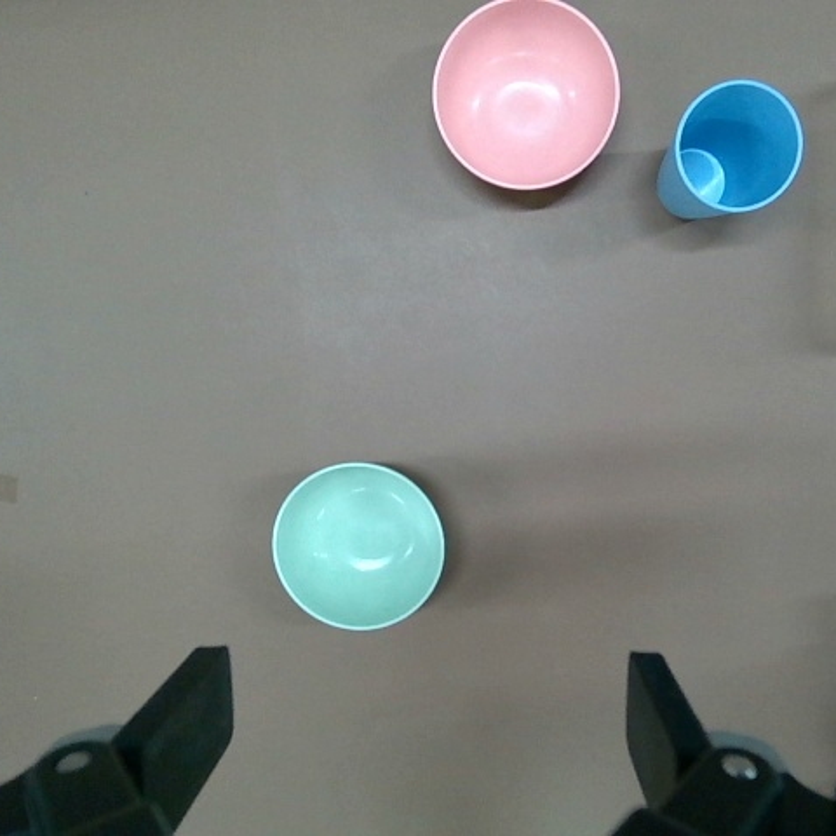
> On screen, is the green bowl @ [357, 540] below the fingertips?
No.
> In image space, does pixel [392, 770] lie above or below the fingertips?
Pixel [392, 770] appears below the fingertips in the picture.
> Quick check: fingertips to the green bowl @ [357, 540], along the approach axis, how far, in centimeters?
About 40.3 centimeters, forward only.
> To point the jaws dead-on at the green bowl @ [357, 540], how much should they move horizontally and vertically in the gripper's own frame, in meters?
Go 0.089 meters to the left and 0.089 meters down.
